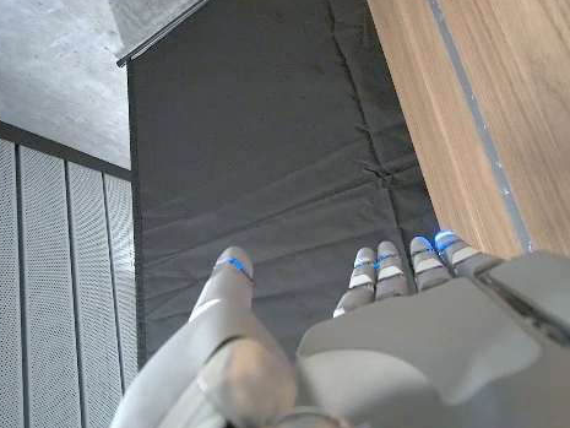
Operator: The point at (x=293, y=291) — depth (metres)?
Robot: 0.662 metres
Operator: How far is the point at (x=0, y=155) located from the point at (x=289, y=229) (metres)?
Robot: 1.434 metres
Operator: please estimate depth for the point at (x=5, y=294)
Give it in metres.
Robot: 1.214 metres
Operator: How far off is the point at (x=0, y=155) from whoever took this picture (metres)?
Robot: 1.359 metres
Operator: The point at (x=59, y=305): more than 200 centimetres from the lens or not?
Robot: no
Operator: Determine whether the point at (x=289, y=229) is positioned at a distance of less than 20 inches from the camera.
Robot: no
